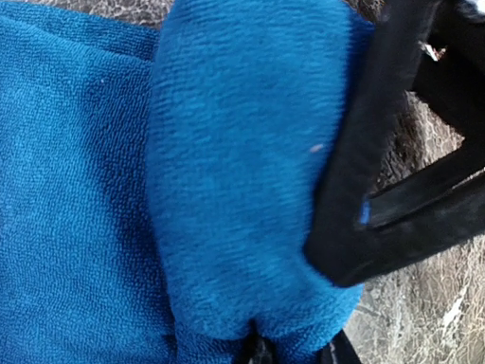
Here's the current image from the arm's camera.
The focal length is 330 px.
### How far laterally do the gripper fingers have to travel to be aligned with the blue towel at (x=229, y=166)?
0.015m to the left.

